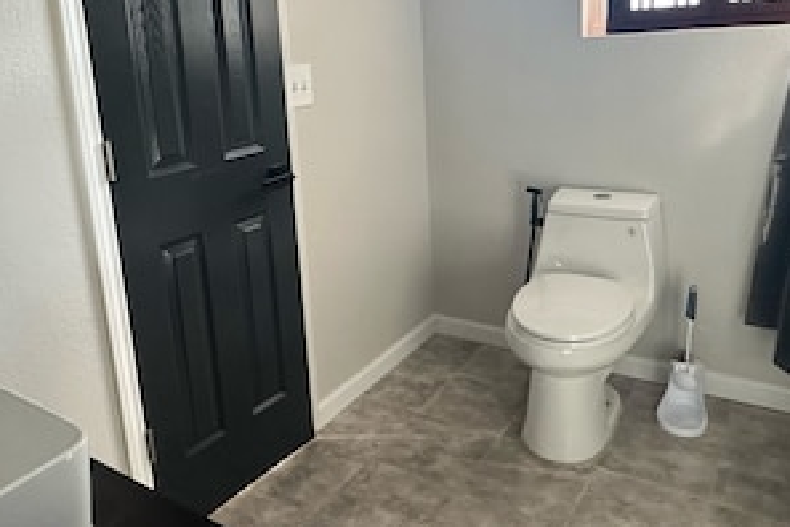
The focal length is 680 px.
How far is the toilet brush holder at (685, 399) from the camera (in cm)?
215.0
